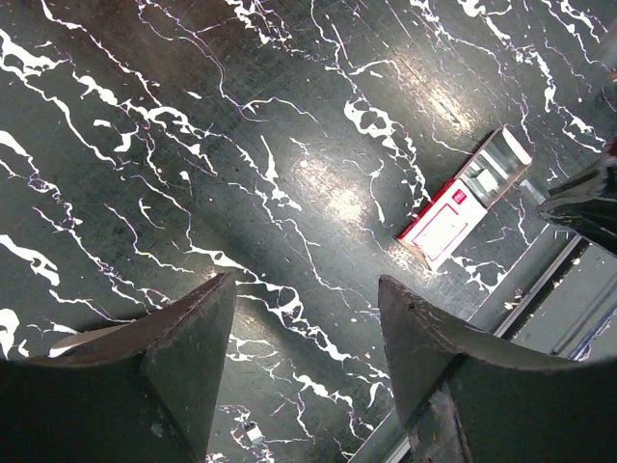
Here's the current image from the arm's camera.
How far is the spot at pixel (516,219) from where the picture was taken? The camera is 325 mm from the spot at pixel (516,219).
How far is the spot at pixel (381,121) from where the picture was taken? The camera is 299 mm from the spot at pixel (381,121).
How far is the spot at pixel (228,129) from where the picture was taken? The camera is 283 mm from the spot at pixel (228,129).
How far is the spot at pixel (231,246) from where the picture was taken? The camera is 292 mm from the spot at pixel (231,246).
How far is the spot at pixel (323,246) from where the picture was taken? The camera is 302 mm from the spot at pixel (323,246).
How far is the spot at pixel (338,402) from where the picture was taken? The camera is 317 mm from the spot at pixel (338,402).
